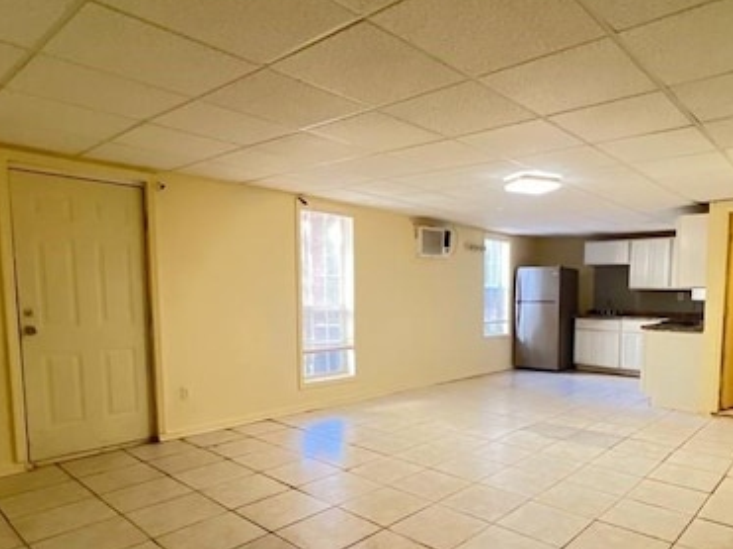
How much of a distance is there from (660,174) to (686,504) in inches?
98.8

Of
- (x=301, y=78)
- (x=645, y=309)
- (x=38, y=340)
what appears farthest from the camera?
(x=645, y=309)

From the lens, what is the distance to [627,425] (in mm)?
4367

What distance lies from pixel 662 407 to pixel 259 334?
171 inches

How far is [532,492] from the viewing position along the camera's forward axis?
296 cm

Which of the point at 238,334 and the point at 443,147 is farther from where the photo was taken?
the point at 238,334

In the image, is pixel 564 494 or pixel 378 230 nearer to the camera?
pixel 564 494

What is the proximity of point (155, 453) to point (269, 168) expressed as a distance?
2.42 metres

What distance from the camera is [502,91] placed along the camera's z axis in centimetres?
240

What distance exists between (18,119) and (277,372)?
2849mm

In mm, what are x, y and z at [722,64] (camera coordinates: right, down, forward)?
(1456, -857, 1941)

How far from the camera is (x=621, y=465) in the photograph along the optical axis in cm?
334

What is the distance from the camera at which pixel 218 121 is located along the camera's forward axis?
3.16 metres

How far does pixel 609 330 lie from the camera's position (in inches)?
283

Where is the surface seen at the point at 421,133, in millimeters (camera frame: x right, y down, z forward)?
(363, -821, 3110)

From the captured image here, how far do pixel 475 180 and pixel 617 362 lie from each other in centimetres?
452

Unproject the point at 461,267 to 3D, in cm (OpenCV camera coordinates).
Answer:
(143, -8, 724)

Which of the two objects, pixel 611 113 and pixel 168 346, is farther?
pixel 168 346

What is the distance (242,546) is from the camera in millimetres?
2584

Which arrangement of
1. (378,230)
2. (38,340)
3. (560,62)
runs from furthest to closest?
1. (378,230)
2. (38,340)
3. (560,62)

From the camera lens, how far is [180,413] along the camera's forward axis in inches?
184

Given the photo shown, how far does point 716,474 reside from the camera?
119 inches

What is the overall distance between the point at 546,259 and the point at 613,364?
7.89 ft
